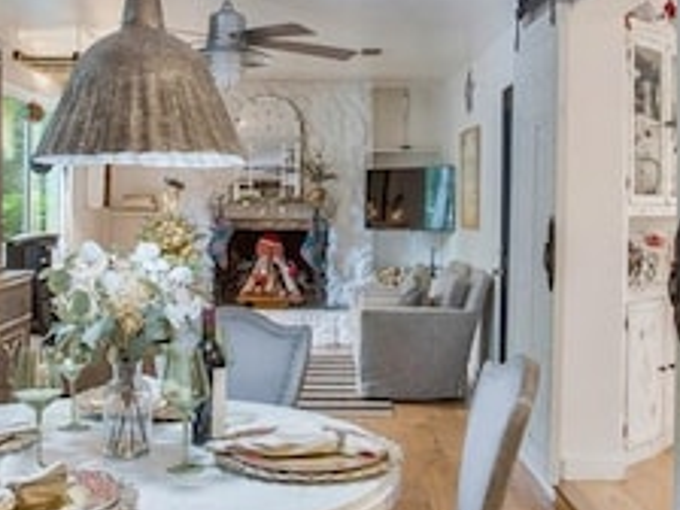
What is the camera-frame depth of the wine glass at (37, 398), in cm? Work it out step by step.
Opposite edges: (37, 337), (37, 465)
Actual span across the view ≈ 28.0 cm
Apparent span = 465 − 337 = 128 px
Focal length ≈ 910 px
Distance = focal length × actual span / apparent span = 910 × 28.0 / 128 = 199.1 cm
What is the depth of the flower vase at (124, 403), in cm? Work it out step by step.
Opposite edges: (127, 359), (126, 460)
Actual span across the view ≈ 22.7 cm
Apparent span = √((127 − 126)² + (460 − 359)²) = 101 px
Distance = focal length × actual span / apparent span = 910 × 22.7 / 101 = 204.5 cm
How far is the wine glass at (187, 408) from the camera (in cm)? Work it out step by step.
Opposite edges: (181, 341), (181, 473)
Actual span across the view ≈ 29.2 cm
Apparent span = 473 − 341 = 132 px
Distance = focal length × actual span / apparent span = 910 × 29.2 / 132 = 201.3 cm
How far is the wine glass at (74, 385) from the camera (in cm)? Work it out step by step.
Opposite edges: (67, 343), (71, 429)
Actual span across the view ≈ 18.6 cm
Apparent span = √((71 − 67)² + (429 − 343)²) = 86 px
Distance = focal length × actual span / apparent span = 910 × 18.6 / 86 = 196.8 cm
